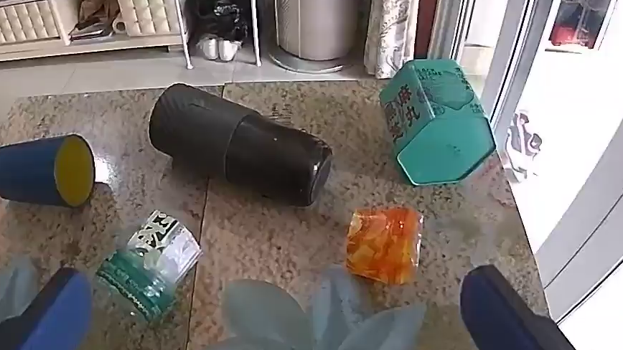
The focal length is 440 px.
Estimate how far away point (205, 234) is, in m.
0.412
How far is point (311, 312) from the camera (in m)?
0.352
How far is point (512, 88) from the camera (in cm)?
107.5
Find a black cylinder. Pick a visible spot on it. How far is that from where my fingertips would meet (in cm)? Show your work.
Where the fingertips would meet: pixel (283, 264), depth ≈ 12.9 cm
Black cylinder: pixel (212, 136), depth ≈ 40.7 cm
Ahead = object depth − fingertip depth = 40.7 − 12.9 = 27.8 cm
Right of the fingertips ≈ -6.3 cm
Down from the fingertips ≈ -4.2 cm
Distance = √(ahead² + right² + down²) = √(27.8² + (-6.3)² + (-4.2)²) = 28.8 cm
